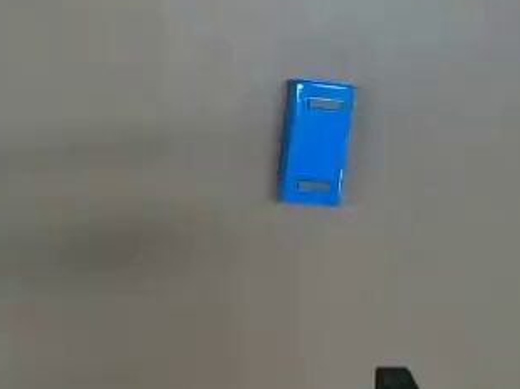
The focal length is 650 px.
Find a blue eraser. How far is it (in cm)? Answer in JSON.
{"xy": [317, 104], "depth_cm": 55.6}
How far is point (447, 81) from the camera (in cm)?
58.8
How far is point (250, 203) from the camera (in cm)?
60.4
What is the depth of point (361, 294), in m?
0.61
